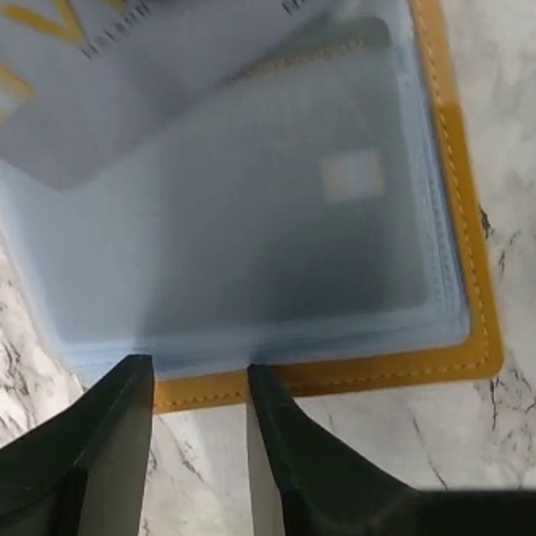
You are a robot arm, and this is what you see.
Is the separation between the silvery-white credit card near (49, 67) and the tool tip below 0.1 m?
yes
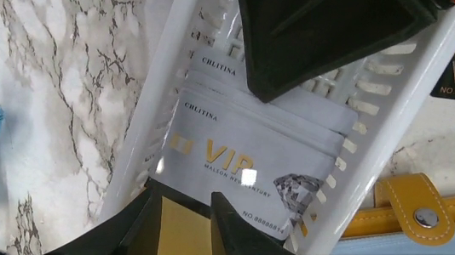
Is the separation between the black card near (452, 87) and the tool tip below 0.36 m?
yes
